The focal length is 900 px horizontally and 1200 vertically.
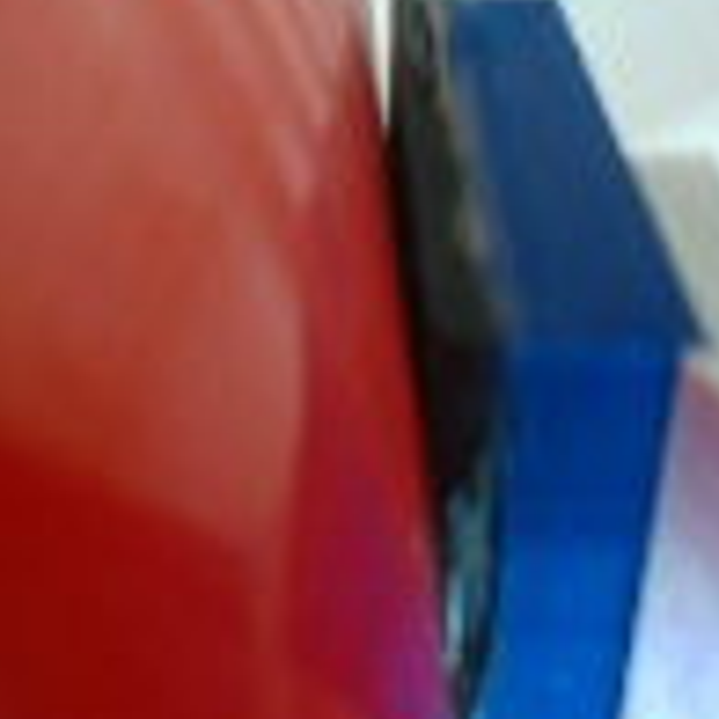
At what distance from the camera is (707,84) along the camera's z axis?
0.209 m

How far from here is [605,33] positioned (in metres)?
0.198

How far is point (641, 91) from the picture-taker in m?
0.207

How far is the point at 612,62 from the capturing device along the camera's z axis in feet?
0.663

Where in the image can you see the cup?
[128,370]

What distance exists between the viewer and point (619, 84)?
20.6 centimetres
